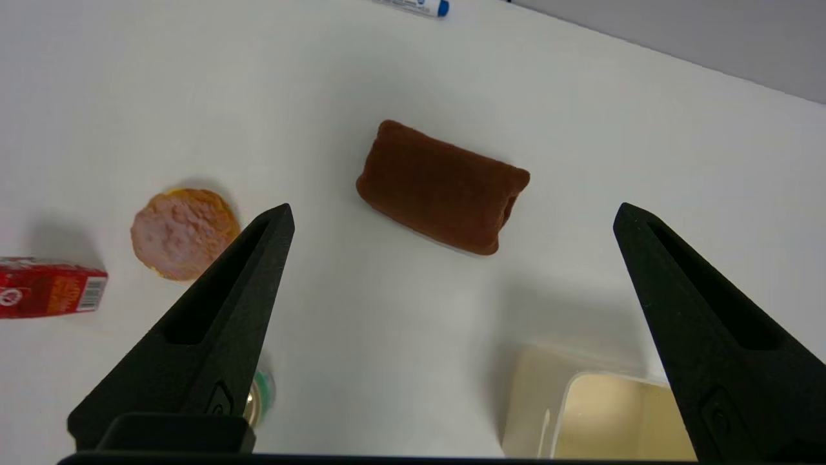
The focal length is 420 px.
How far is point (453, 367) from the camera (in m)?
0.344
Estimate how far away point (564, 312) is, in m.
0.350
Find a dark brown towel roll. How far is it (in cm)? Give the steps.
Location: (437, 186)
Endpoints: (423, 233), (456, 146)
Size in the image = sqrt((456 - 423)^2 + (233 - 146)^2) = 93 px
Actual size ≈ 7.0 cm
Depth = focal length * actual size / size in the image = 420 * 7.0 / 93 = 31.6 cm
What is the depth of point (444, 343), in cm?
34.7
